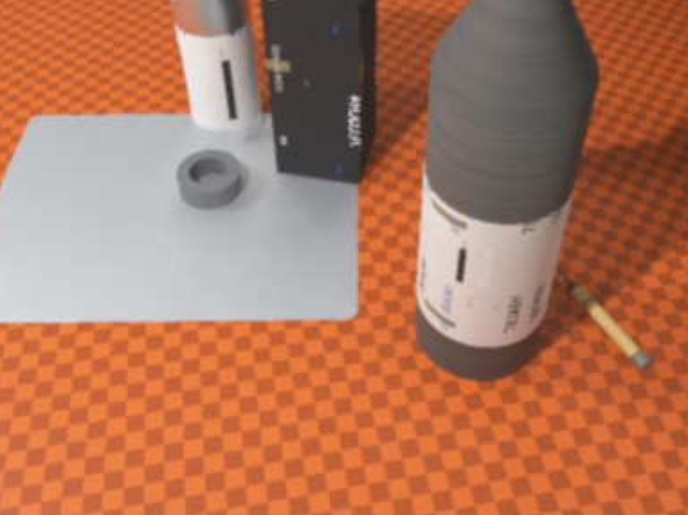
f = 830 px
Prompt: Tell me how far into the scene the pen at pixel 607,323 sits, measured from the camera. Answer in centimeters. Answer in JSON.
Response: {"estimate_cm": 59.2}

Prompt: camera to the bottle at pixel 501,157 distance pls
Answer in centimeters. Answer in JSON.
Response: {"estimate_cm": 42.1}

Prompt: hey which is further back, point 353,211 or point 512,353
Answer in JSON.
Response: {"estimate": "point 353,211"}

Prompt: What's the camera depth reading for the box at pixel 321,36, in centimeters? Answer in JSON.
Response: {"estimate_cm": 59.2}

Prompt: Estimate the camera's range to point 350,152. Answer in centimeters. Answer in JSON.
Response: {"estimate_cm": 67.3}

